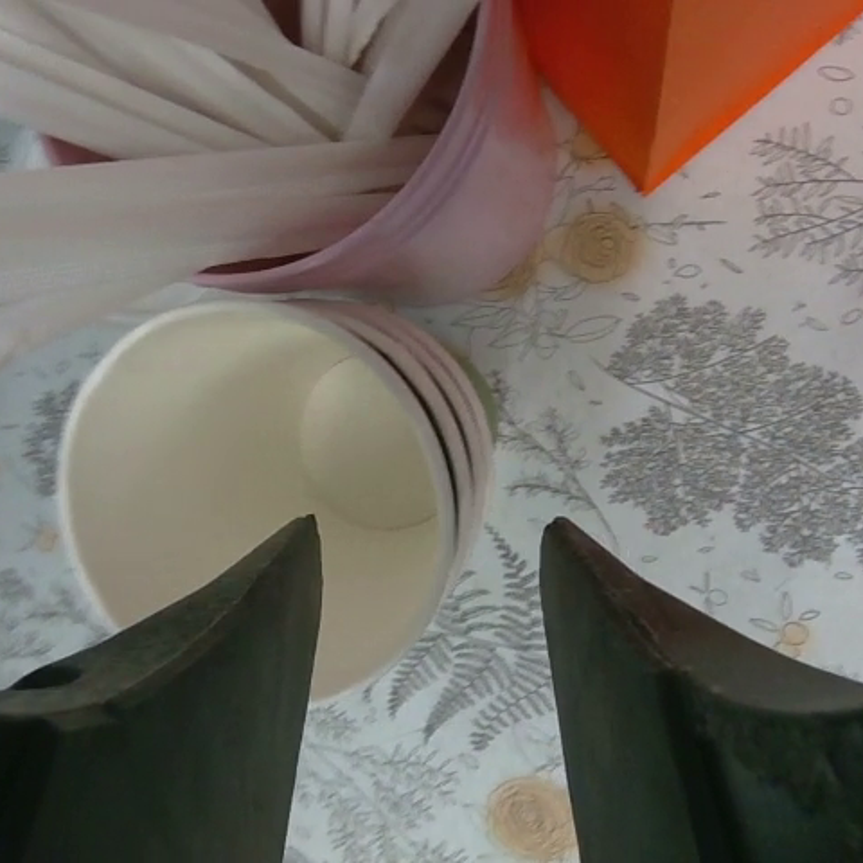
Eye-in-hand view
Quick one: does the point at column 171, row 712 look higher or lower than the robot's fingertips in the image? Lower.
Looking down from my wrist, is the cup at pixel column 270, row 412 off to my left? Yes.
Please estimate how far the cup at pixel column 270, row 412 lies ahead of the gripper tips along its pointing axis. Around 3.2 inches.
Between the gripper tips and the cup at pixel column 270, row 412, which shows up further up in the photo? The cup at pixel column 270, row 412.
